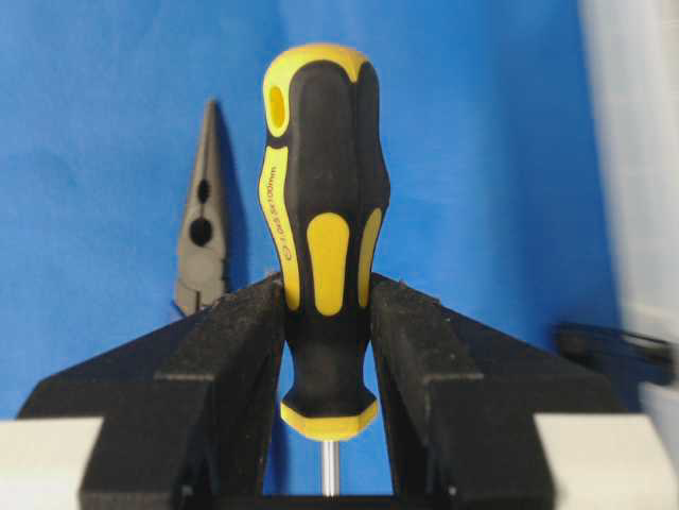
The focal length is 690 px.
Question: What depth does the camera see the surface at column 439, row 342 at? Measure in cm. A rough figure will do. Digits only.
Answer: 10

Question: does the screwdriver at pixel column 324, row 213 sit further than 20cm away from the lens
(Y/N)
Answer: N

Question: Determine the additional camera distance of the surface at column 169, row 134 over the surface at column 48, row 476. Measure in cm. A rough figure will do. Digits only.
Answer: 17

